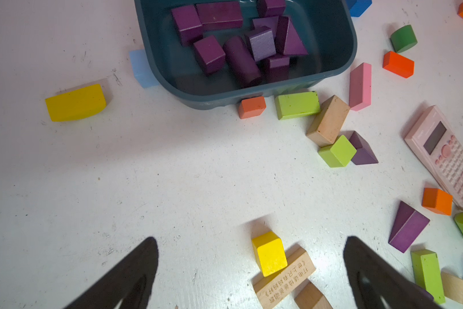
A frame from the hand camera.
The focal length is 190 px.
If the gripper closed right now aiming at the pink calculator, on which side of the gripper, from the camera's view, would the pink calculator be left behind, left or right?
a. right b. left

a

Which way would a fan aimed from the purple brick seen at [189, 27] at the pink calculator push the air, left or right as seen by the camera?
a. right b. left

a

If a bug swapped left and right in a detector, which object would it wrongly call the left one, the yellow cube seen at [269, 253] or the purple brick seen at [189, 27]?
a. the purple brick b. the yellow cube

b

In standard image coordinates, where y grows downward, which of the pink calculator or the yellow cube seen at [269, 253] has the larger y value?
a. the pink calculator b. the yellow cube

b

